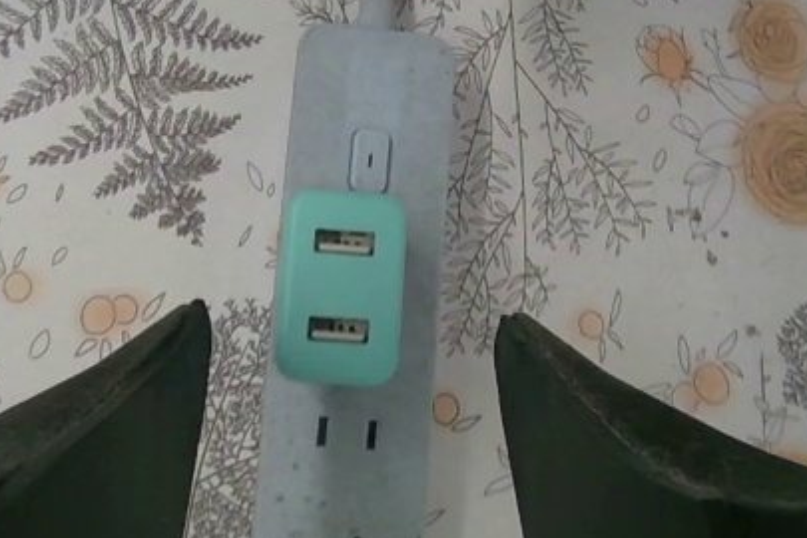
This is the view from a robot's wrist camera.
### Turn the image a quarter turn counterclockwise. Which of the teal plug or the socket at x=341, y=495 would then be further left?
(a) the socket
(b) the teal plug
b

### Trimming the picture strip by strip from its top, does the teal plug survive longer than the socket?
(a) yes
(b) no
b

